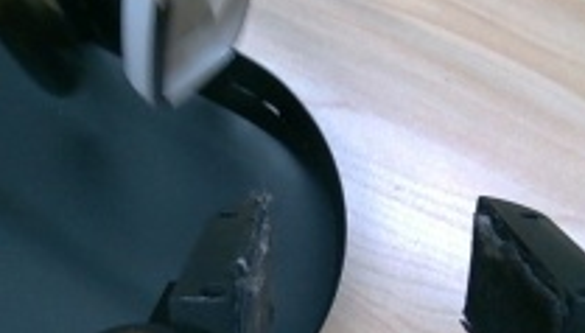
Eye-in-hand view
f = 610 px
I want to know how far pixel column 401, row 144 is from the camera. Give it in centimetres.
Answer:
26.2cm
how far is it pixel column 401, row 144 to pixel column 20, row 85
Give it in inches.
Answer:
6.4in
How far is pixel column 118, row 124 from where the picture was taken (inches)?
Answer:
10.2in
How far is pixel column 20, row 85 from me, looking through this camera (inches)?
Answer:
10.4in
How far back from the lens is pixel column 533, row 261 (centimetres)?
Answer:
8.2cm
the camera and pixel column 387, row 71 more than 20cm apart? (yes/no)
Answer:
yes
